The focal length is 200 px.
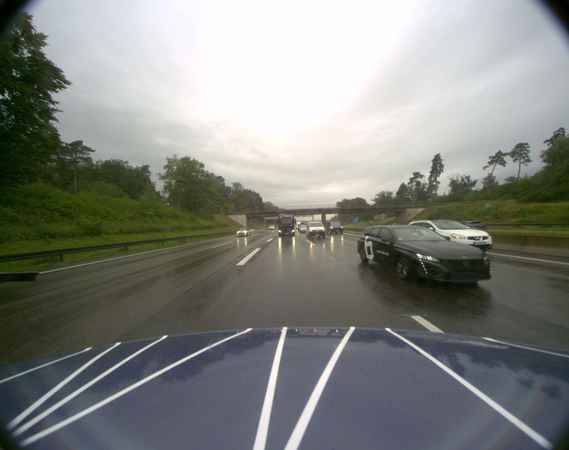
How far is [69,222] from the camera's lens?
51.1 feet

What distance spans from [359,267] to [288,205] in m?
53.6

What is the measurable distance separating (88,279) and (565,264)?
17.1 meters

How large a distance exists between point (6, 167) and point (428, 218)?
227 feet

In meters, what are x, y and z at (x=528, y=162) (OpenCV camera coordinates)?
(83.38, -22.17, 68.45)

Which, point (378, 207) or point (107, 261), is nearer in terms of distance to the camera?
point (107, 261)

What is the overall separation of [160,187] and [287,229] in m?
23.8

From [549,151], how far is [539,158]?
1.57 m

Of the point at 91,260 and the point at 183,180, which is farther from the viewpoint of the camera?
the point at 183,180

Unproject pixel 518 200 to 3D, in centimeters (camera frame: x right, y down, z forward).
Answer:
(4684, -529, 4017)

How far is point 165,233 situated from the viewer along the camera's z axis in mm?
22514

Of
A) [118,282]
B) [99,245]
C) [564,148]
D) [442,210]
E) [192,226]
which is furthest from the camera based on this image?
[442,210]

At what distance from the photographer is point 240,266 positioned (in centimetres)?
837

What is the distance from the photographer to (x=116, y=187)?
196 feet

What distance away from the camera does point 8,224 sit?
12.2 metres

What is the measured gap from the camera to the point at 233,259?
1009 cm

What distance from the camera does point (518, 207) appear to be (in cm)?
3696

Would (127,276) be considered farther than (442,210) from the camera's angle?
No

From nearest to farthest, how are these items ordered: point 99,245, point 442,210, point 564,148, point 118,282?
point 118,282, point 99,245, point 564,148, point 442,210

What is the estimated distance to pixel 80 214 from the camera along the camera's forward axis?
54.9 feet

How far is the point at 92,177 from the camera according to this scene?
254 ft

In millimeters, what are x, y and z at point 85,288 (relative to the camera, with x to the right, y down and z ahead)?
(-5944, 1817, 5949)

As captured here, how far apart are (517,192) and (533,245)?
78.9 meters
